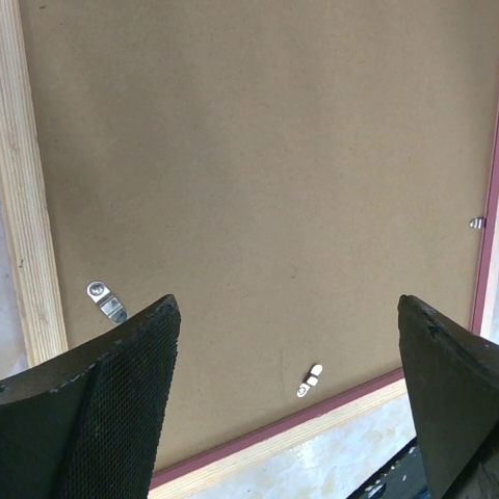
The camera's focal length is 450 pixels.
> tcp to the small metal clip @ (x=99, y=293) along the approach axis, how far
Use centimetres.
3.7cm
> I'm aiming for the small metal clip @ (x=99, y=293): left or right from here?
left
